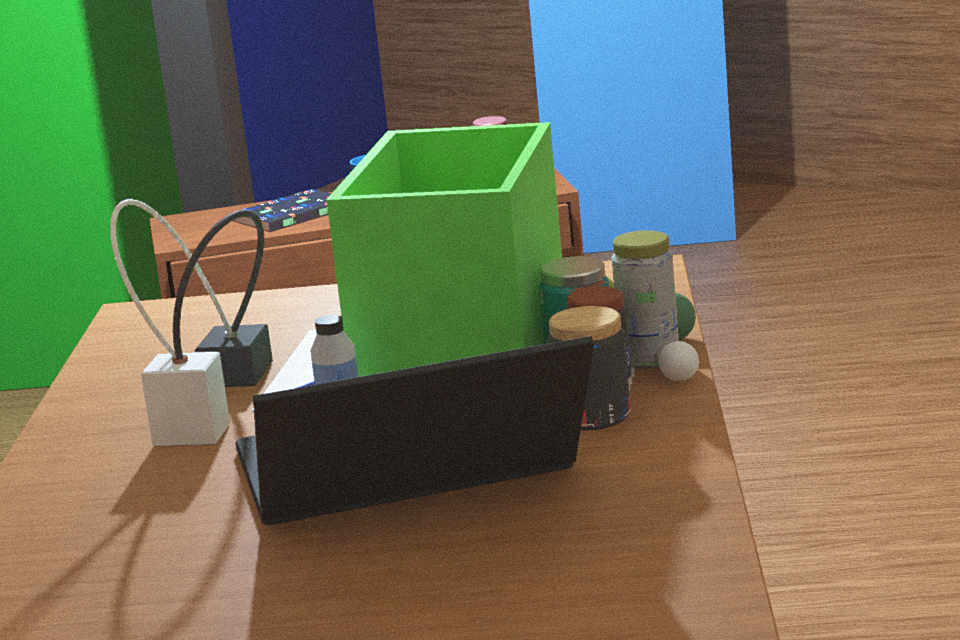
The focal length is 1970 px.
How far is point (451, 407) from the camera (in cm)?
179.6
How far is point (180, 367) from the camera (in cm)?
206.6
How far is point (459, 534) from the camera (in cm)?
181.1
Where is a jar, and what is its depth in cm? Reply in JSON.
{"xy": [646, 293], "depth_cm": 212.8}
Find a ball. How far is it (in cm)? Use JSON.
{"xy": [678, 361], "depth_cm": 209.9}
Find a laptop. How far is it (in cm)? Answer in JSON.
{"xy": [416, 431], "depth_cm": 181.2}
